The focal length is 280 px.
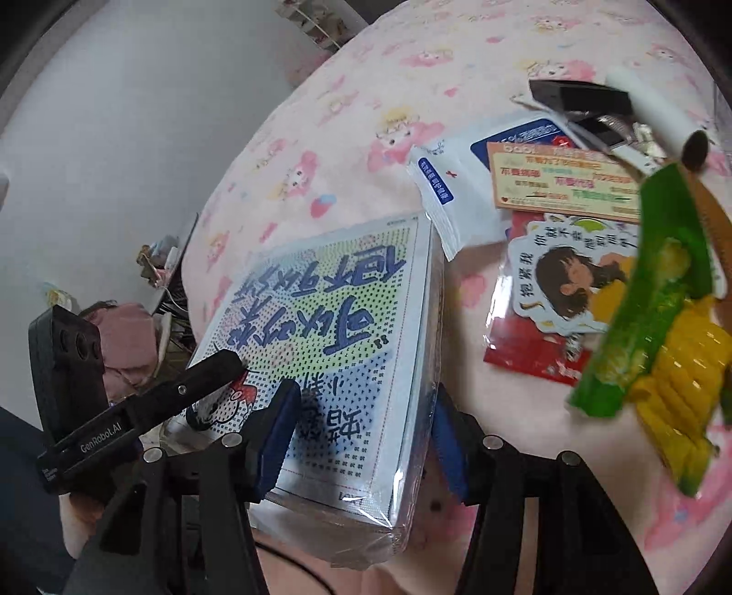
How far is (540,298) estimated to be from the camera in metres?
0.114

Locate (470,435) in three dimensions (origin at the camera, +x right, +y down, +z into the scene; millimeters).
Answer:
(33, 37, 76)

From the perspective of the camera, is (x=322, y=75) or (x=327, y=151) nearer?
(x=327, y=151)

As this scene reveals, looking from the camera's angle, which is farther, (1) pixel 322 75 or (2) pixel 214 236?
(1) pixel 322 75

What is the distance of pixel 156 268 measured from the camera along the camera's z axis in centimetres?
117.8

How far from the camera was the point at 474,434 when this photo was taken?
0.077 m

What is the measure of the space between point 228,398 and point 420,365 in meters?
0.105

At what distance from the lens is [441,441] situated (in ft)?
0.281

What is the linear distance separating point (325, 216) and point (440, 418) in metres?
0.213

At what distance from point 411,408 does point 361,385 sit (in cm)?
2.4

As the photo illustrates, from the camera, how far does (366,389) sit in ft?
0.356

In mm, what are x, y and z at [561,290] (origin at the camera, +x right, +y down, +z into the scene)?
(94, -11, 109)

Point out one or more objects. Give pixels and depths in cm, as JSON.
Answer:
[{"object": "orange card", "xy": [562, 183], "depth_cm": 11.5}, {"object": "cartoon girl sticker pack", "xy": [562, 293], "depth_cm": 10.9}]

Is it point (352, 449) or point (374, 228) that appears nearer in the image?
point (352, 449)

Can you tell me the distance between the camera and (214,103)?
1293 mm

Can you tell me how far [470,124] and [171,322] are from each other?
4.167 feet

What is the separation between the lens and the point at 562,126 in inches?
4.91

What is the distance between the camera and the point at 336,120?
33.6 centimetres
